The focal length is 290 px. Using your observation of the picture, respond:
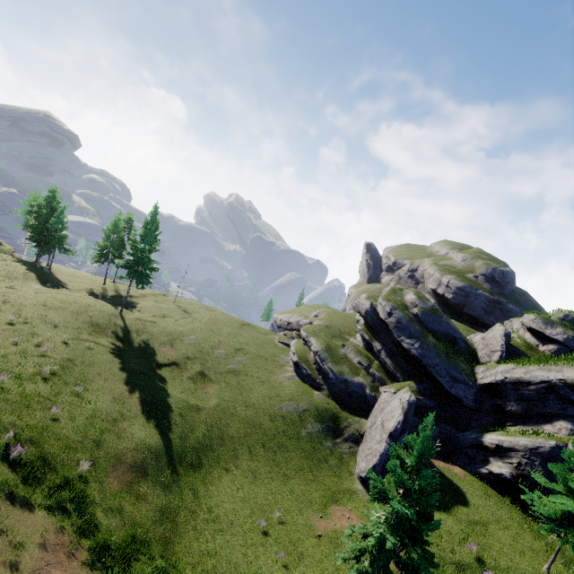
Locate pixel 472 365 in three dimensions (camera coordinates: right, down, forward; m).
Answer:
(20.14, 8.53, 31.20)

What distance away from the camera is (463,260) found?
59.4 m

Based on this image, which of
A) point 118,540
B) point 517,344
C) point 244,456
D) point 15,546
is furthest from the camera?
point 517,344

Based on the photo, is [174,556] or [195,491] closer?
[174,556]

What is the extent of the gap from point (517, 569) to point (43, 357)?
119 feet

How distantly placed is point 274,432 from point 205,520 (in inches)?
420

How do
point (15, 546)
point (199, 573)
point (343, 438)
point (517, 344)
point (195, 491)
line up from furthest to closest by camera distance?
point (517, 344), point (343, 438), point (195, 491), point (199, 573), point (15, 546)

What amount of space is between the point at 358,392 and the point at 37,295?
127ft

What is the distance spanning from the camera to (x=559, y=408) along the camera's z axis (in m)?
23.3

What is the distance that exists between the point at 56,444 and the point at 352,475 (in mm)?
23114

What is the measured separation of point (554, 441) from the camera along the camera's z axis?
2192 centimetres

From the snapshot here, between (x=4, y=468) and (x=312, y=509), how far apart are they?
19.3 metres

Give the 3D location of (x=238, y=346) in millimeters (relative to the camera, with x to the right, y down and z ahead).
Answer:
(-7185, 8767, 42188)

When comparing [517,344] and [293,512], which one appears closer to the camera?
[293,512]

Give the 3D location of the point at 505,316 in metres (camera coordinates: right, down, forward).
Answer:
(37.76, 5.04, 49.62)

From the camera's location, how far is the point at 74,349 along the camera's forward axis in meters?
26.2

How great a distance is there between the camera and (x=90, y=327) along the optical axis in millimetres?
31672

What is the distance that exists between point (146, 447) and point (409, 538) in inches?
671

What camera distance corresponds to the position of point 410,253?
7175 centimetres

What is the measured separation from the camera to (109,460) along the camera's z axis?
18.0 m

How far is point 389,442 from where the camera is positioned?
25.3 meters

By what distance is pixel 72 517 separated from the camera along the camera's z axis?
44.0 ft

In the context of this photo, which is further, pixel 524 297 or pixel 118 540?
pixel 524 297
